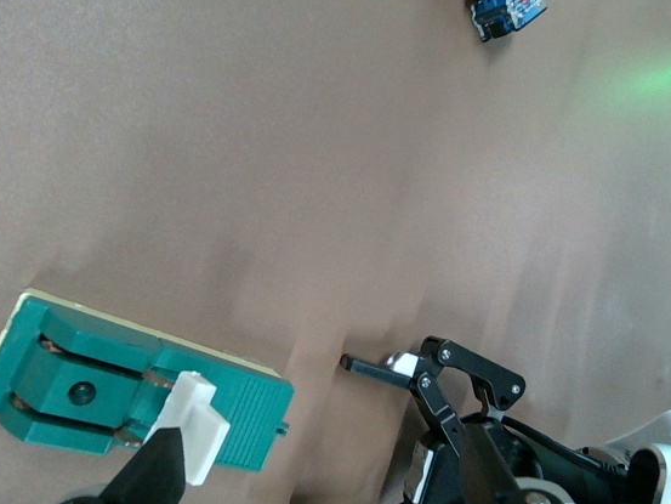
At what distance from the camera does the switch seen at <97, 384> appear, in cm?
around 16.8 centimetres
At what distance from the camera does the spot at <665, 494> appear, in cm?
around 20.1 centimetres
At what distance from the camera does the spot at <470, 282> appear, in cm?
around 31.8 centimetres
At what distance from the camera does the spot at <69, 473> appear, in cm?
around 20.6 centimetres
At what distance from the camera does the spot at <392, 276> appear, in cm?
around 28.6 centimetres
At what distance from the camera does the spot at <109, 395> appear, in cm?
around 17.0 centimetres
